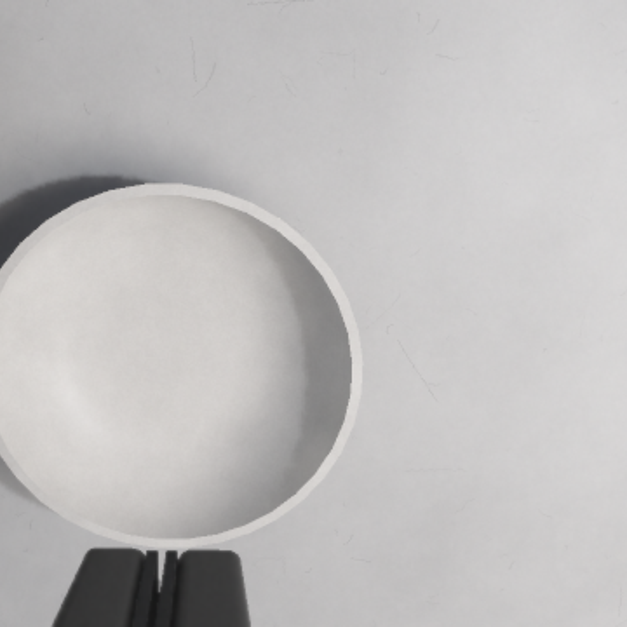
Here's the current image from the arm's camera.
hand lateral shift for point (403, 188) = 6 centimetres right
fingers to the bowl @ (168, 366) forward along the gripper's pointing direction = 13 centimetres
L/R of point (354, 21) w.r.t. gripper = Right
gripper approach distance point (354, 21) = 14 centimetres
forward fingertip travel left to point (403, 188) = 14 centimetres
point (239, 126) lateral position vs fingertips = 1 centimetre right
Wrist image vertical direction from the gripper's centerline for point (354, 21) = Up
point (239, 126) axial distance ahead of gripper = 14 centimetres
